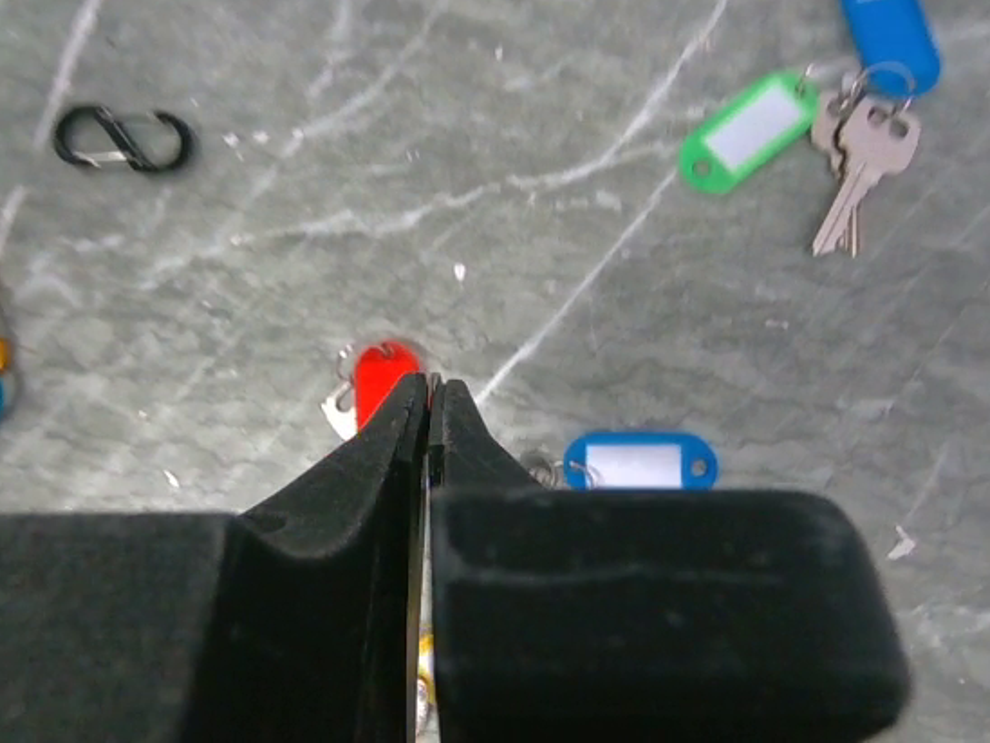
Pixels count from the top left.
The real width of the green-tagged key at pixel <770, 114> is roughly 22 mm.
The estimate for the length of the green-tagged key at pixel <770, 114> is 50 mm.
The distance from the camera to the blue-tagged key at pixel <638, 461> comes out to 227 mm.
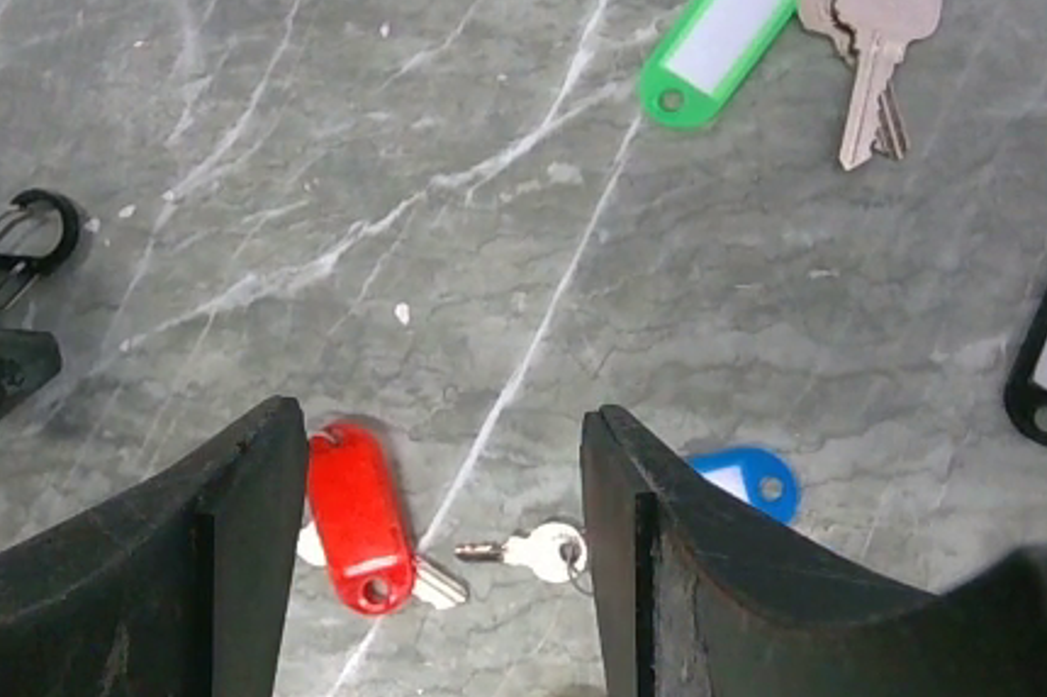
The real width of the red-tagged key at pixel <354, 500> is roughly 22 mm.
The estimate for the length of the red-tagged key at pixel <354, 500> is 48 mm.
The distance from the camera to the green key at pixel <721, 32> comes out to 234 mm.
